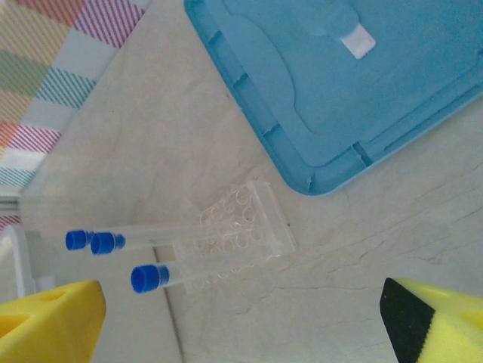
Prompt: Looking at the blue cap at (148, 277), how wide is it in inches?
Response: approx. 0.6 inches

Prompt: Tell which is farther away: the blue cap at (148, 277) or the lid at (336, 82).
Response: the lid

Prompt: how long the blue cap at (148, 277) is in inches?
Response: approx. 0.8 inches

